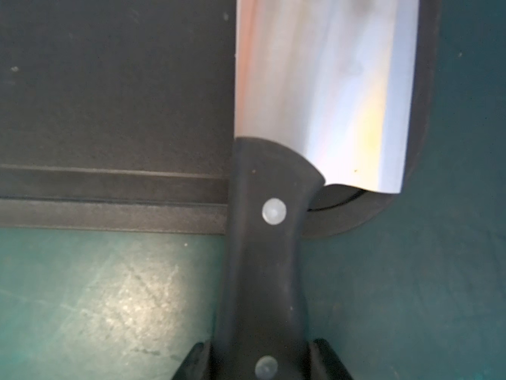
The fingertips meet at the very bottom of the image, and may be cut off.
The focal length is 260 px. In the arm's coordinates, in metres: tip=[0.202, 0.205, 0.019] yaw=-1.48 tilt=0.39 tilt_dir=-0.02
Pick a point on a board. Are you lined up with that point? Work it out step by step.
Board: pixel (48, 98)
Spot straight below the gripper: (265, 369)
Offset right in the image ≈ -0.078 m
Offset up in the image ≈ 0.091 m
Image right, in the arm's axes = (cos(yaw), sin(yaw)) = (cos(-1.48), sin(-1.48)) = (0.091, -0.996)
Image up, in the arm's axes = (-sin(yaw), cos(yaw)) = (0.996, 0.091)
Move = offset right × image right + offset up × image up = -0.078 × (0.091, -0.996) + 0.091 × (0.996, 0.091) = (0.084, 0.086) m
Goal = tip + move = (0.202, 0.205) + (0.084, 0.086) = (0.286, 0.291) m
Length of the move = √(0.084² + 0.086²) = 0.120 m
Lined up (within 0.02 m)? 0.120 ≥ 0.02, so no
